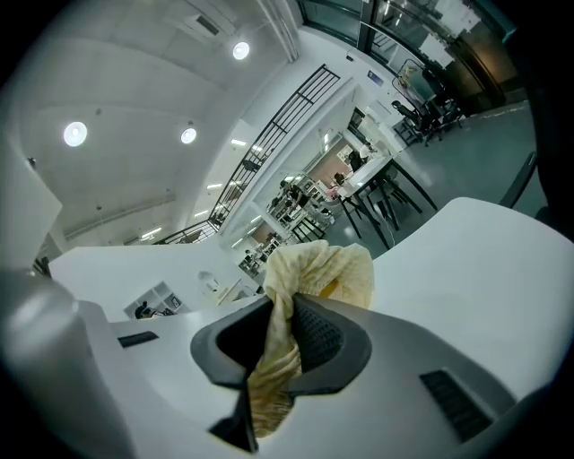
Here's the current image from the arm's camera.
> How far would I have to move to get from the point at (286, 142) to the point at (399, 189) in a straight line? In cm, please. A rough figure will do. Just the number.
380
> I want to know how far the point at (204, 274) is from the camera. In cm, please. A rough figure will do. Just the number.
307
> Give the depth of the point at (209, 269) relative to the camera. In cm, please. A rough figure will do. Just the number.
330
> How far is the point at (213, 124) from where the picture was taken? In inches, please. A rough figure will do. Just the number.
162
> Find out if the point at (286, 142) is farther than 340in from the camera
no
